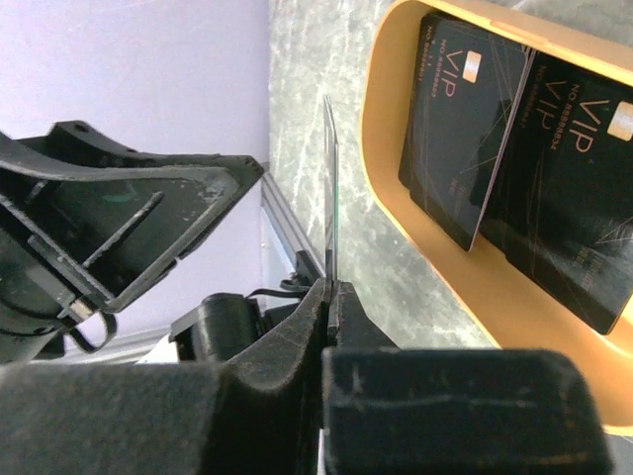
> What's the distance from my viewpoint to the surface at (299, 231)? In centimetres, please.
About 54.0 centimetres
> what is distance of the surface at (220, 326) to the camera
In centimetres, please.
About 40.0 centimetres
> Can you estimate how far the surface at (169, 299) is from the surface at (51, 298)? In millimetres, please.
About 514 millimetres
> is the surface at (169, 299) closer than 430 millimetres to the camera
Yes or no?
No
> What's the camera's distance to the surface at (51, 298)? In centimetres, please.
About 23.5 centimetres
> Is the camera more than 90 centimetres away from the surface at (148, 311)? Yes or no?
No
